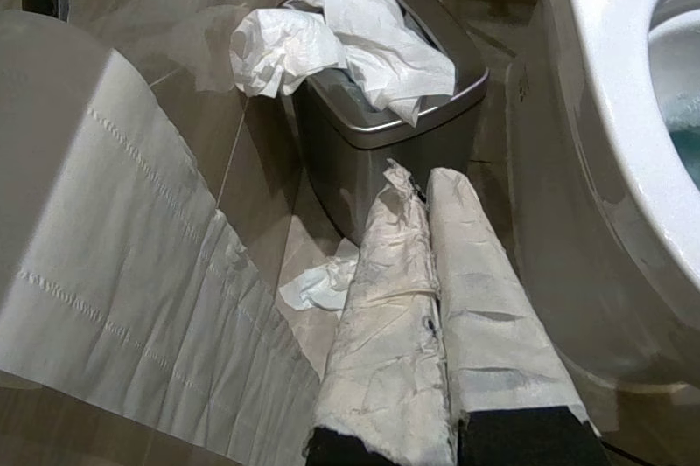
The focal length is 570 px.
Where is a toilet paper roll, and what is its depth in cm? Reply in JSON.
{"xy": [31, 253], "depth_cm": 15.2}
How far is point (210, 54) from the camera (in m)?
0.487
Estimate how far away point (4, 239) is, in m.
0.149
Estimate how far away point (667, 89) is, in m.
0.584
